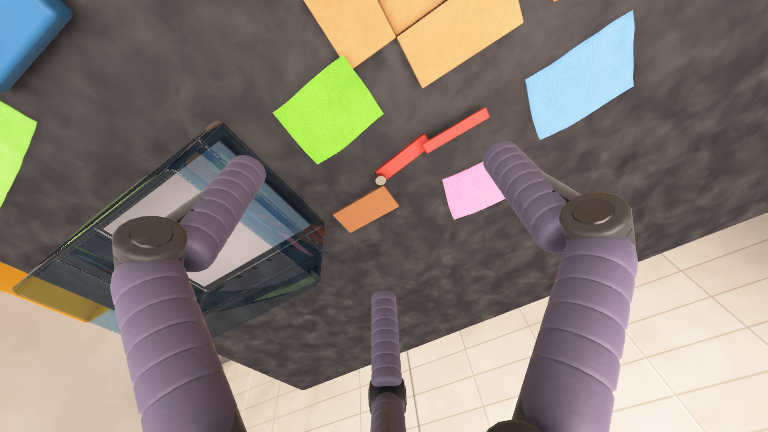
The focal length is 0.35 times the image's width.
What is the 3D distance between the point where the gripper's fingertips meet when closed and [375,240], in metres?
0.398

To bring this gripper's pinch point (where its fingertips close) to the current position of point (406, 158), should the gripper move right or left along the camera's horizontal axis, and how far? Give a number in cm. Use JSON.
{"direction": "right", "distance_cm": 3.6}

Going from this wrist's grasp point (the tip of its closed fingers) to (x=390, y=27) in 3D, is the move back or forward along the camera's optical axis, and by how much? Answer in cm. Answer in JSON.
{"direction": "forward", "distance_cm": 18.4}

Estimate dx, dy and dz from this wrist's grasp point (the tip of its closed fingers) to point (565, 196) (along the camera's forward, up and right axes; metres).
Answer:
(-0.053, 0.007, 0.051)

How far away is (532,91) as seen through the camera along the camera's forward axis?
38.1 cm

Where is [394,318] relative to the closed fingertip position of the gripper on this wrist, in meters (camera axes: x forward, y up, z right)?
(0.019, -0.052, 0.008)

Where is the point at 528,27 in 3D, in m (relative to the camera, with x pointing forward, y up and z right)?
(0.336, 0.221, 0.169)

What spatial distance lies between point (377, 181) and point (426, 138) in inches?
3.67

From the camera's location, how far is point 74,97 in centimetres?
33.8

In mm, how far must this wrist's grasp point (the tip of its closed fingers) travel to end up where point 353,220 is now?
355

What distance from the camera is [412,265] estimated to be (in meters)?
0.578

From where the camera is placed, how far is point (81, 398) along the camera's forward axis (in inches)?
55.94

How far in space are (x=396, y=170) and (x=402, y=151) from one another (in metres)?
0.031

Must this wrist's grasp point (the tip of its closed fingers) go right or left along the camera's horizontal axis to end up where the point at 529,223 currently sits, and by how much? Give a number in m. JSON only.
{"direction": "right", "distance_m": 0.043}

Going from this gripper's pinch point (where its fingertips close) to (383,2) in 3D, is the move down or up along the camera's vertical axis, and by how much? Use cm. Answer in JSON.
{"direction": "up", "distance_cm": 22.8}

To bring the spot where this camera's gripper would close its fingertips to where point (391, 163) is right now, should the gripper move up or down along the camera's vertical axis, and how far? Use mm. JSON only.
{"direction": "up", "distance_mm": 79}

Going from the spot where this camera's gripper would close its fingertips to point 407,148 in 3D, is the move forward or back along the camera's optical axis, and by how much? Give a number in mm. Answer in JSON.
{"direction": "forward", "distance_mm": 279}

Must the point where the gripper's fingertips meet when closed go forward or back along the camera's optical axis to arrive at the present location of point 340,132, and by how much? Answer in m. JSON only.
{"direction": "forward", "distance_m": 0.262}

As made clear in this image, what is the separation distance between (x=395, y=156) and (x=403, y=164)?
1.8 cm

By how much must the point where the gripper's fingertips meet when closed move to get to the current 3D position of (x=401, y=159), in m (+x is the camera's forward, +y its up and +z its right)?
(0.289, 0.084, 0.028)
